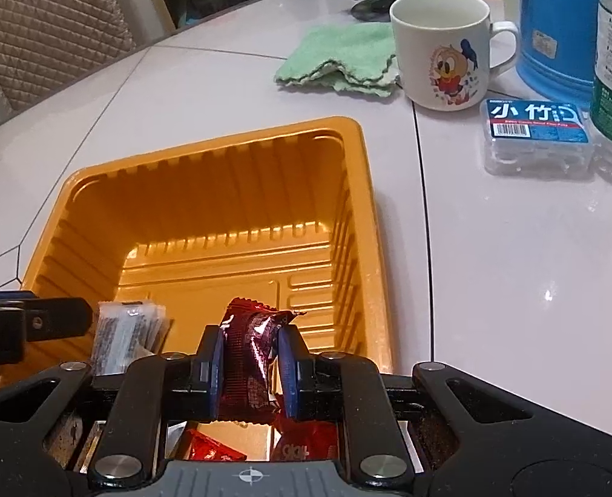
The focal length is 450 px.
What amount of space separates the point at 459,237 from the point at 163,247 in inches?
8.43

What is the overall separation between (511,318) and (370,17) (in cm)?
42.6

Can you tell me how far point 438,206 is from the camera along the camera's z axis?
309 millimetres

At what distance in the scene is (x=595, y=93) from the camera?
0.26 meters

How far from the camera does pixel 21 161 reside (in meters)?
0.48

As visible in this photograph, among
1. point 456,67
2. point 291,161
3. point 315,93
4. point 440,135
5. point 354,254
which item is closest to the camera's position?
point 354,254

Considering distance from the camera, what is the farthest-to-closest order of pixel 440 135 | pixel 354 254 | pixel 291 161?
1. pixel 440 135
2. pixel 291 161
3. pixel 354 254

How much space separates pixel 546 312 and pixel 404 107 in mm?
224

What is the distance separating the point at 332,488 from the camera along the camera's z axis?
0.182ft

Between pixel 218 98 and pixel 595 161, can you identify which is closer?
pixel 595 161

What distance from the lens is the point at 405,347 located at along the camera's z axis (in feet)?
0.82

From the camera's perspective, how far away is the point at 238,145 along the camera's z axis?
0.938 ft

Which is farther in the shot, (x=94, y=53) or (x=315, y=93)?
(x=94, y=53)

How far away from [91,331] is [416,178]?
0.26 metres

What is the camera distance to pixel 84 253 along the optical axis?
0.29m

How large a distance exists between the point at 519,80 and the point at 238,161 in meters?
0.28

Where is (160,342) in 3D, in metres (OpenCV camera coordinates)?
(-0.092, 0.061, 0.276)

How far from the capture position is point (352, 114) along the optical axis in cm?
39.3

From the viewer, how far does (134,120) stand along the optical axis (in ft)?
1.56

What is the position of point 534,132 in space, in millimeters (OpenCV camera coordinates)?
(166, -80, 289)

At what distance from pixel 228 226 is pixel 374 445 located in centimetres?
27.0

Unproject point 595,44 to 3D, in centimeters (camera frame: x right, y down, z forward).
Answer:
(24.3, -16.0, 28.8)

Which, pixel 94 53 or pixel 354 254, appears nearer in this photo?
pixel 354 254
